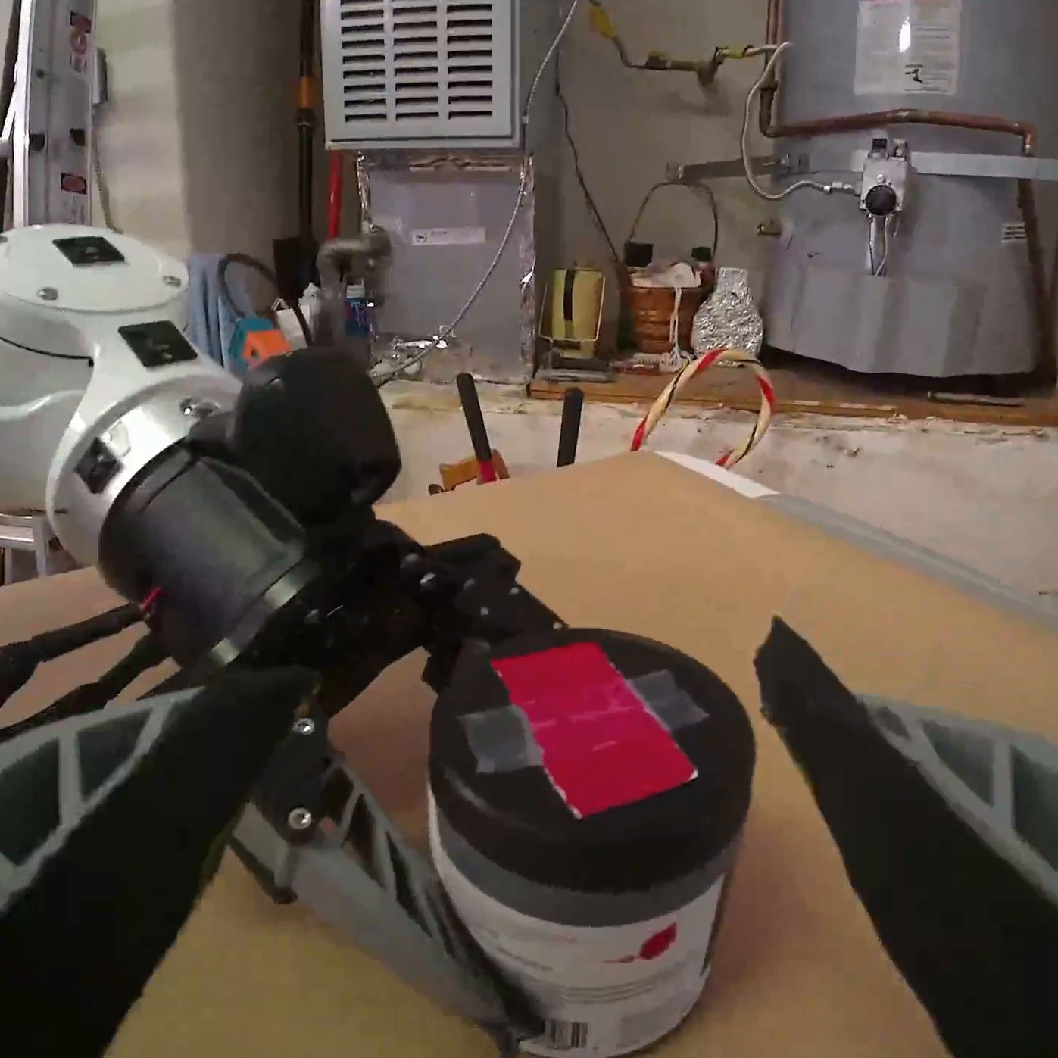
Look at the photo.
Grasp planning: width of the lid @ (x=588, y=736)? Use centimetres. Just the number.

6.7

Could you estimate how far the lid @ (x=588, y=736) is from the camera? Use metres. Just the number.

0.152

